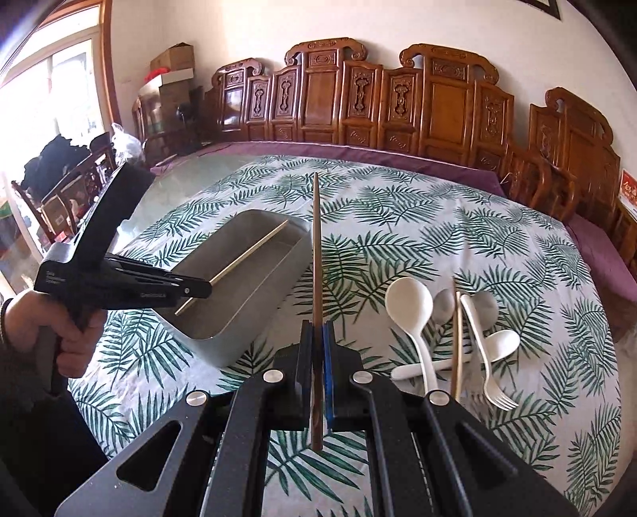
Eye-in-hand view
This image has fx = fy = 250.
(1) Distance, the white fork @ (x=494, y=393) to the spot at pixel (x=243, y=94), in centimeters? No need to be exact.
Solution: 189 cm
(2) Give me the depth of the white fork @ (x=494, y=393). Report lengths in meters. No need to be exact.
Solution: 0.17 m
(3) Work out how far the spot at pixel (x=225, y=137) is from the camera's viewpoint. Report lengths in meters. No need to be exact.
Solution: 1.55 m
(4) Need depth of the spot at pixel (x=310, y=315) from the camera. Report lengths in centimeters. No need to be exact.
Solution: 27 cm
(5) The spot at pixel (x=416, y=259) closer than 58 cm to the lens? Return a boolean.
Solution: true
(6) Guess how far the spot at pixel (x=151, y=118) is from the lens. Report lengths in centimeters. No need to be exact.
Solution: 131 cm
